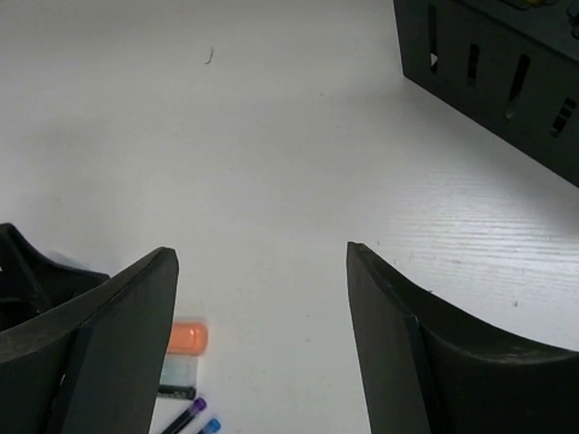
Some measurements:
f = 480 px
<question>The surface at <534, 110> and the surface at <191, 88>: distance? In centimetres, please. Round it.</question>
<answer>30cm</answer>
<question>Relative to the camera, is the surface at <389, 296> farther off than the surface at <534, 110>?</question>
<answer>no</answer>
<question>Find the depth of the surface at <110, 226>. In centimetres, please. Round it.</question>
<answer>44cm</answer>
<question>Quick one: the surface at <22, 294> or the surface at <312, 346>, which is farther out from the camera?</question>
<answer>the surface at <312, 346></answer>
